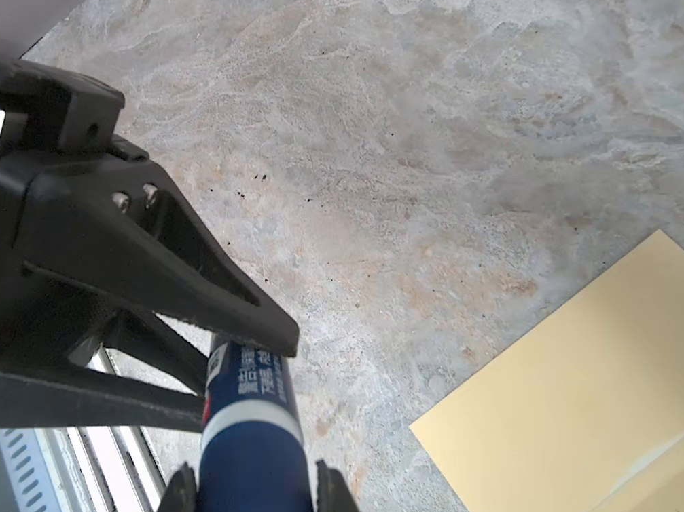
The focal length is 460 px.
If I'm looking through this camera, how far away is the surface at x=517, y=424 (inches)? 13.8 in.
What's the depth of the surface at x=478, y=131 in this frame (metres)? 0.406 m.
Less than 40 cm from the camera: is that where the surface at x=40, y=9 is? No.
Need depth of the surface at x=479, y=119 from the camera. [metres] 0.409 m.
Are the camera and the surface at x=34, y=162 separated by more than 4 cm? Yes.
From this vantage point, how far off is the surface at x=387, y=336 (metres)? 0.377 m.
